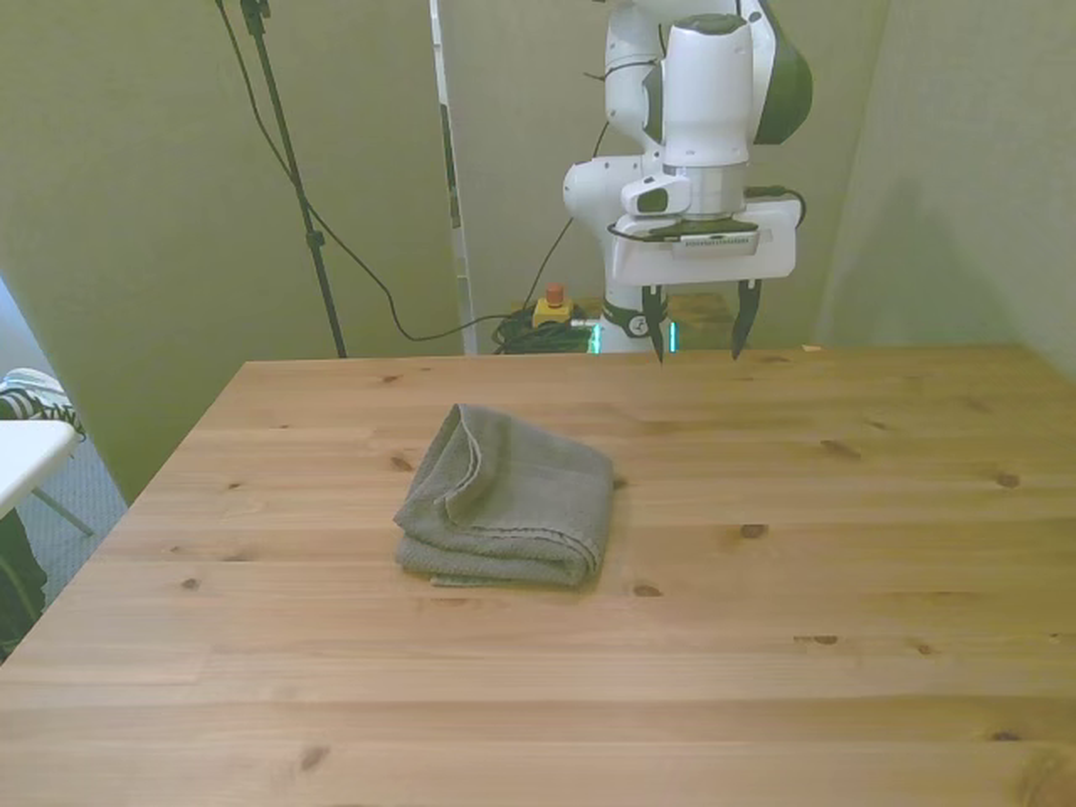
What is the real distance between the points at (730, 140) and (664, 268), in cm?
14.1
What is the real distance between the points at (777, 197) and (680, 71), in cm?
16.9
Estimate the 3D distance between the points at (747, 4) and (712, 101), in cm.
23.3
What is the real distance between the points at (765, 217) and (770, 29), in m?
0.228
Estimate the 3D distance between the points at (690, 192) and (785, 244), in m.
0.127
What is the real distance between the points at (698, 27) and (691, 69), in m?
0.036
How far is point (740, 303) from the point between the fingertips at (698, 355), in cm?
7.8
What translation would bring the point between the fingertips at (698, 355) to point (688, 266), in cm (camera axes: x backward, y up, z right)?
6.7, 9.1, -2.7
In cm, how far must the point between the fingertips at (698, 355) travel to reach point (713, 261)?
11.9
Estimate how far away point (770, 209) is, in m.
0.689
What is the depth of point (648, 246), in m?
0.710
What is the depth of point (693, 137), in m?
0.641
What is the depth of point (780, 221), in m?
0.692
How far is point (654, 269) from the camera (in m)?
0.719
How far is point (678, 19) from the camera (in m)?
0.824
